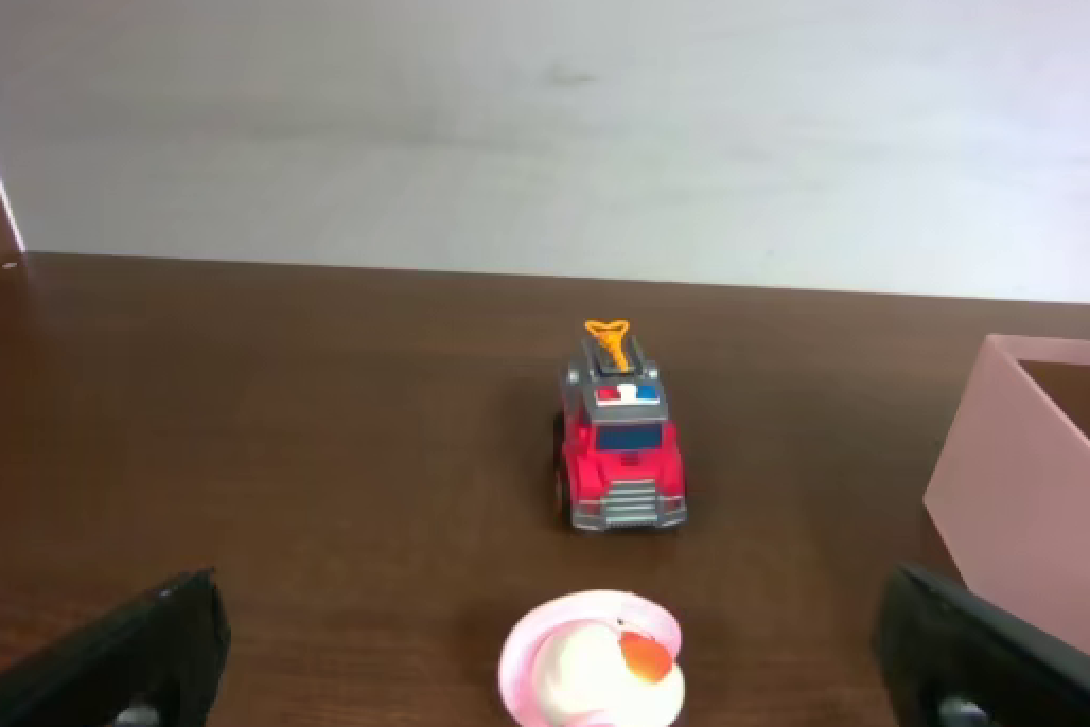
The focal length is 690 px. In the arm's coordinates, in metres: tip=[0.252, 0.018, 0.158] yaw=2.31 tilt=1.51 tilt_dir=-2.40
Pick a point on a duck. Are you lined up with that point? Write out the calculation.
Duck: pixel (592, 668)
Where the gripper would land if lowered straight down: below the picture
Offset right in the picture ≈ 0.016 m
Offset up in the picture ≈ 0.081 m
Picture right, in the arm's axes = (cos(yaw), sin(yaw)) = (cos(2.31), sin(2.31)) = (-0.674, 0.739)
Picture up, in the arm's axes = (-sin(yaw), cos(yaw)) = (-0.739, -0.674)
Move = offset right × picture right + offset up × picture up = 0.016 × (-0.674, 0.739) + 0.081 × (-0.739, -0.674) = (-0.071, -0.043) m
Target = tip + move = (0.252, 0.018) + (-0.071, -0.043) = (0.181, -0.025) m
Distance to move = √((-0.071)² + (-0.043)²) = 0.083 m
Lined up (within 0.02 m)? 0.083 ≥ 0.02, so no
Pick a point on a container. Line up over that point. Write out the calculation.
Container: pixel (1031, 507)
Where the gripper would land if lowered straight down: below the picture
Offset right in the picture ≈ 0.193 m
Offset up in the picture ≈ 0.142 m
Picture right, in the arm's axes = (cos(yaw), sin(yaw)) = (cos(2.31), sin(2.31)) = (-0.674, 0.739)
Picture up, in the arm's axes = (-sin(yaw), cos(yaw)) = (-0.739, -0.674)
Move = offset right × picture right + offset up × picture up = 0.193 × (-0.674, 0.739) + 0.142 × (-0.739, -0.674) = (-0.235, 0.047) m
Target = tip + move = (0.252, 0.018) + (-0.235, 0.047) = (0.017, 0.065) m
Distance to move = √((-0.235)² + 0.047²) = 0.240 m
Lined up before the move (within 0.02 m)? 0.240 ≥ 0.02, so no
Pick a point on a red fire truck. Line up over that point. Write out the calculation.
Red fire truck: pixel (616, 446)
Where the gripper would land if lowered straight down: below the picture
Offset right in the picture ≈ 0.032 m
Offset up in the picture ≈ 0.205 m
Picture right, in the arm's axes = (cos(yaw), sin(yaw)) = (cos(2.31), sin(2.31)) = (-0.674, 0.739)
Picture up, in the arm's axes = (-sin(yaw), cos(yaw)) = (-0.739, -0.674)
Move = offset right × picture right + offset up × picture up = 0.032 × (-0.674, 0.739) + 0.205 × (-0.739, -0.674) = (-0.173, -0.115) m
Target = tip + move = (0.252, 0.018) + (-0.173, -0.115) = (0.079, -0.097) m
Distance to move = √((-0.173)² + (-0.115)²) = 0.208 m
Lined up before the move (within 0.02 m)? 0.208 ≥ 0.02, so no
